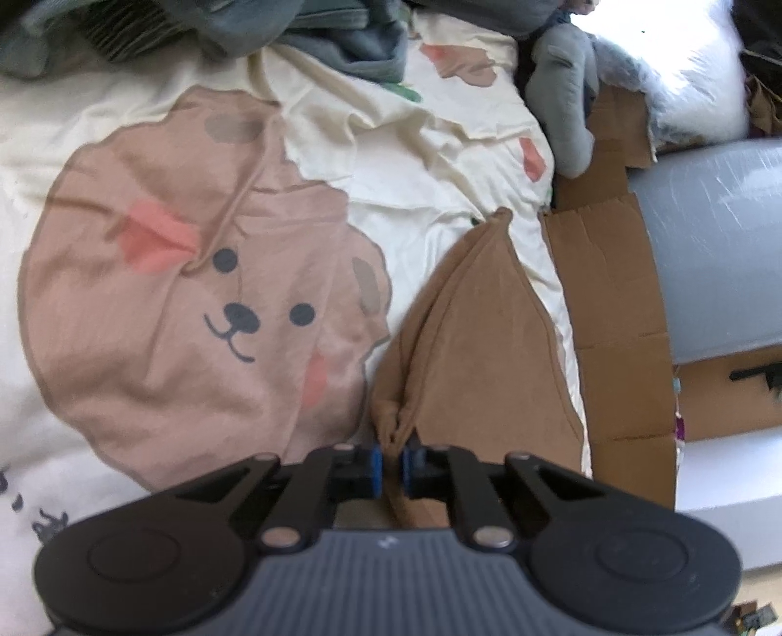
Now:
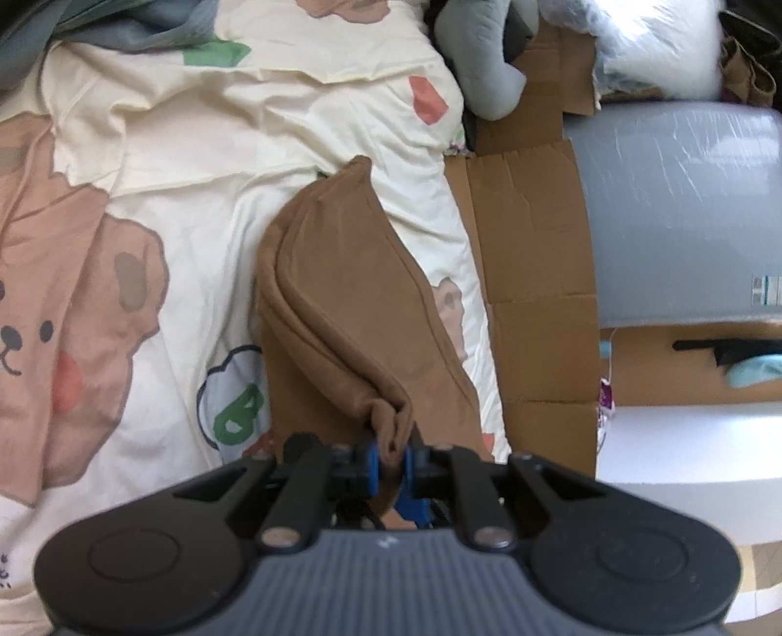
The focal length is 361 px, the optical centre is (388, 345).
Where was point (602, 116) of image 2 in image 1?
[658, 167]
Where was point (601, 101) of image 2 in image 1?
[656, 153]
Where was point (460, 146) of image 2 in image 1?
[547, 203]
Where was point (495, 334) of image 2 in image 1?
[582, 379]
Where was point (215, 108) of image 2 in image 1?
[404, 144]
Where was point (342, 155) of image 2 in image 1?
[485, 205]
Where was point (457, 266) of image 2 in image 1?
[558, 312]
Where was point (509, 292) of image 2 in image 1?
[590, 339]
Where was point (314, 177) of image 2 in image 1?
[470, 222]
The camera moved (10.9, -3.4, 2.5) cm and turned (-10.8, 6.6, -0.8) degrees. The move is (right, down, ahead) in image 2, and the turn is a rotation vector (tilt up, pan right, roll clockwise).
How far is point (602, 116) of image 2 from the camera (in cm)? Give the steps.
In image 1: (658, 167)
Lens distortion: too large to triangulate
Depth ≈ 48.7 cm
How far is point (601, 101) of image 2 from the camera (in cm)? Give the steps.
In image 1: (656, 153)
Lens distortion: too large to triangulate
Depth ≈ 46.6 cm
